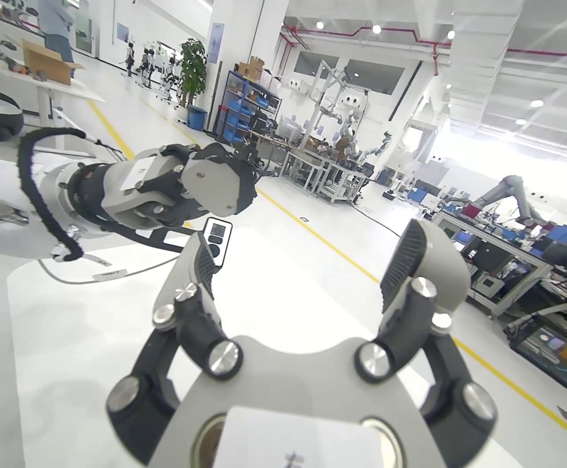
Of the point at column 100, row 49 and the point at column 360, row 450, the one nearer the lens is the point at column 360, row 450.
For the point at column 317, row 263 versus the point at column 288, row 291, closer to the camera is the point at column 288, row 291.
The point at column 309, row 217 lies at roughly 3.1 metres from the camera.
Relative to the camera, the point at column 287, row 86 sits at a depth of 6.0 metres.
Along the camera's viewing axis, the point at column 323, row 98 is 4.4 metres out.
